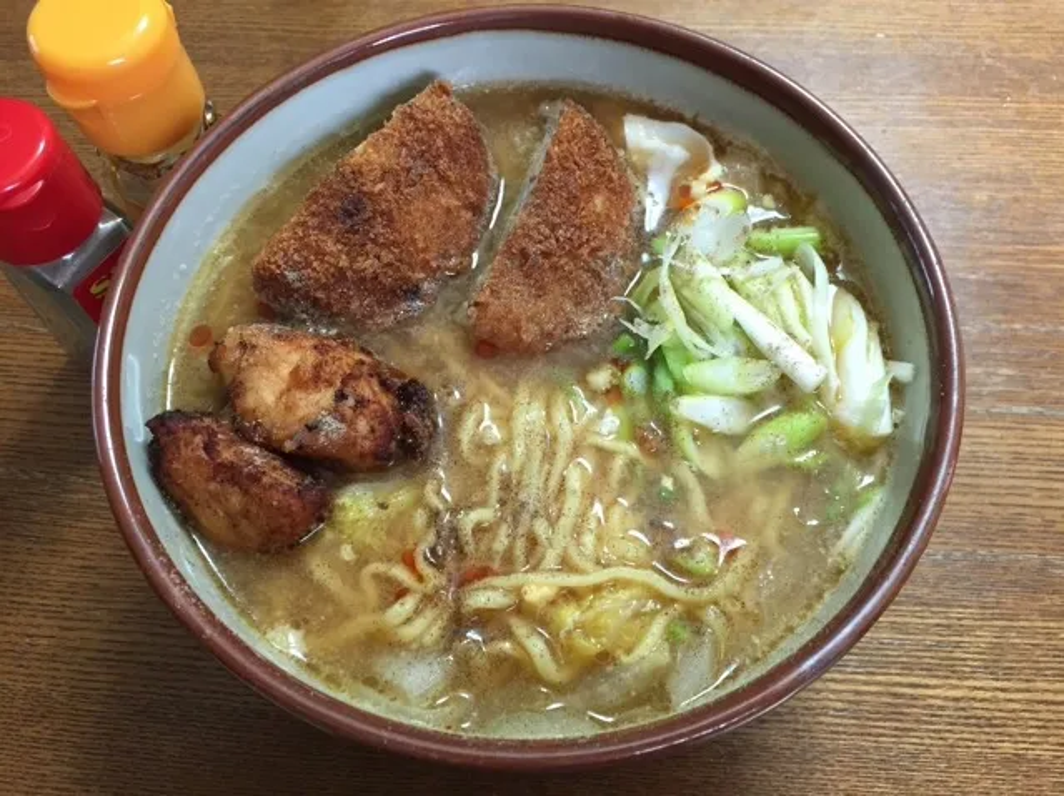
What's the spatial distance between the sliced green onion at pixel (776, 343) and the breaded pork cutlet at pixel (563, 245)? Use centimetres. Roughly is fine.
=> ~6 centimetres
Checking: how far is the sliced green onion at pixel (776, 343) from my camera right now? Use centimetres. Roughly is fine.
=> ~37 centimetres
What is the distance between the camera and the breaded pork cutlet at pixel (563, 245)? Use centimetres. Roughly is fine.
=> ~38 centimetres
